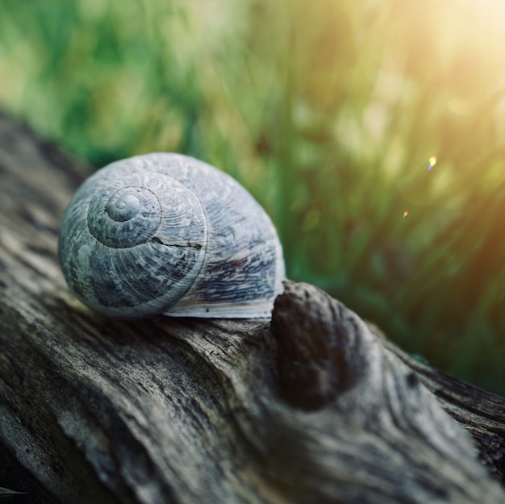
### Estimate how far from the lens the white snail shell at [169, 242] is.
About 11.4 cm.

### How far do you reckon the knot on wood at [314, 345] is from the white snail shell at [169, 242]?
About 2.8 cm.

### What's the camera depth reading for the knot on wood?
About 9.9 cm.

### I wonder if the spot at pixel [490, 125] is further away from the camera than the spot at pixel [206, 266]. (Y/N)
Y.

